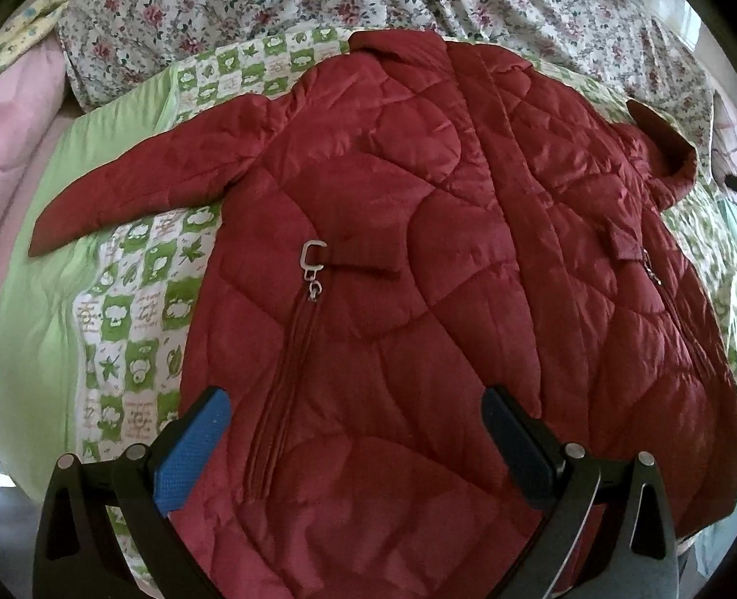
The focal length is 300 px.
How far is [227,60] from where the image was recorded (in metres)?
0.329

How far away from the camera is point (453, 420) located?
15.9 cm

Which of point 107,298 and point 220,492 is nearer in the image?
point 220,492

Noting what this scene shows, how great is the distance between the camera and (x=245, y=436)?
14.8 centimetres

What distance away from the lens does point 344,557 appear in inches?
4.45

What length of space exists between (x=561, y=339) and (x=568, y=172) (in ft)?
0.570

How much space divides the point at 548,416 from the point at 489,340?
0.070 meters

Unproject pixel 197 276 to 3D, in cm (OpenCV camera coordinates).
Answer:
(-14.5, -2.0, 22.4)

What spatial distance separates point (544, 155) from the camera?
236 millimetres

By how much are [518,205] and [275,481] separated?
10.48 inches

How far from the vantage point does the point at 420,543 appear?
122mm

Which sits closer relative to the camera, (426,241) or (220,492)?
(220,492)

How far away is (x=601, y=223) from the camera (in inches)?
8.14

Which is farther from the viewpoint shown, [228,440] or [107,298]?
[107,298]

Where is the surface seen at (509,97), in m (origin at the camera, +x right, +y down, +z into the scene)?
(0.161, -0.224, 0.250)

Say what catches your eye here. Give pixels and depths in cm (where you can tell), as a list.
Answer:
- green-and-white patterned quilt [127, 294]: 21.5 cm
- red quilted jacket [418, 255]: 19.7 cm
- pink blanket [12, 129]
- floral sheet [466, 13]

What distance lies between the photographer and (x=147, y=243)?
238mm

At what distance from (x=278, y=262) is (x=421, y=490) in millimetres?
172
